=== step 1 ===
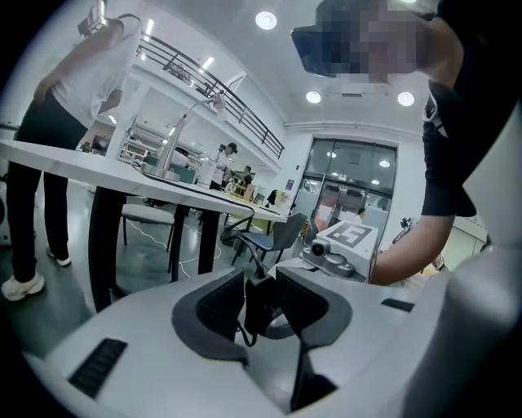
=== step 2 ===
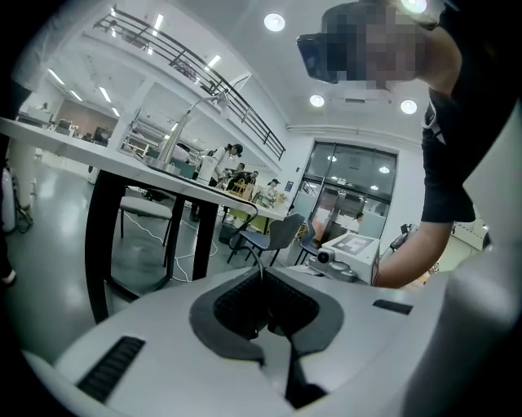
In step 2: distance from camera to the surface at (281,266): 1.78 m
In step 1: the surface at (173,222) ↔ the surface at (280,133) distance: 5.69 m
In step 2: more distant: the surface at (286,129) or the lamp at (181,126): the surface at (286,129)
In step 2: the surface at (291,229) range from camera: 1.10 m
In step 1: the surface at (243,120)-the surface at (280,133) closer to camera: the surface at (243,120)
